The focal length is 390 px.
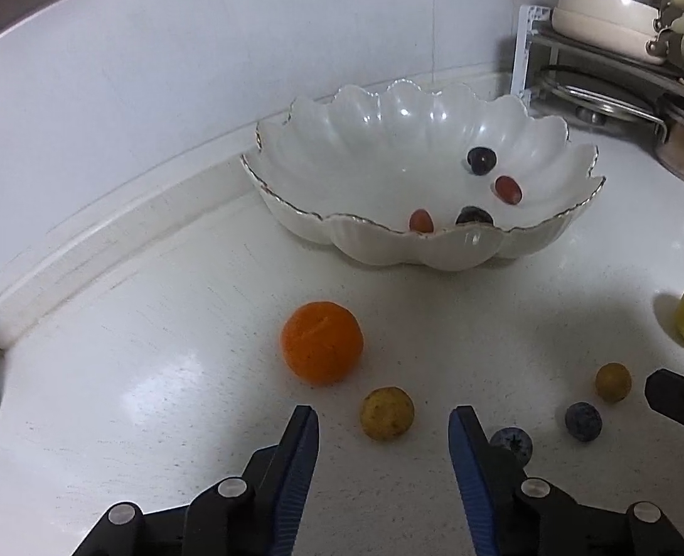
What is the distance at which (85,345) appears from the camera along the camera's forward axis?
255 millimetres

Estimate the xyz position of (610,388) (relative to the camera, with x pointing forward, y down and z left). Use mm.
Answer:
(168, 58, -147)

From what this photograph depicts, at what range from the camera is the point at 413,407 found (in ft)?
0.60

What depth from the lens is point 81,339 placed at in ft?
0.85

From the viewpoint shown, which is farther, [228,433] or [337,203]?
[337,203]

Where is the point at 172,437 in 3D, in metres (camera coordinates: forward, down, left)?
(0.195, 0.089, 0.101)

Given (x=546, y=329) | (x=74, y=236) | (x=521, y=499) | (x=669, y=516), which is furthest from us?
(x=74, y=236)

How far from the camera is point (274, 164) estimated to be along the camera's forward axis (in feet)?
1.02

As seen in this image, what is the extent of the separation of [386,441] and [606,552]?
0.456ft

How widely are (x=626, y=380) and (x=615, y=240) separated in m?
0.16

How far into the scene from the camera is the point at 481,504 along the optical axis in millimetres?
71

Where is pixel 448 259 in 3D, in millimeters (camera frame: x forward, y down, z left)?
(218, -11, -62)

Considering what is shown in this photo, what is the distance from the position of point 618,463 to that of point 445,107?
36.4cm

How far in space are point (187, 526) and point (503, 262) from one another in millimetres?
262

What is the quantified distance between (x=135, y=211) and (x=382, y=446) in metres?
0.29

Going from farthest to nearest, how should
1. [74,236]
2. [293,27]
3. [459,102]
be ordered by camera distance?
[459,102], [293,27], [74,236]

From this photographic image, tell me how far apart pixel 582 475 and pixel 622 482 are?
26 millimetres

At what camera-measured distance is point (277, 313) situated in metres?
0.25

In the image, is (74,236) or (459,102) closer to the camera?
(74,236)

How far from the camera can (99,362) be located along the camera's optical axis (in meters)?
0.24

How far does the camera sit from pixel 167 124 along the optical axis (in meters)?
0.30

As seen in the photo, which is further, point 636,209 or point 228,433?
point 636,209

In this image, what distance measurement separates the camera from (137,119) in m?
0.28
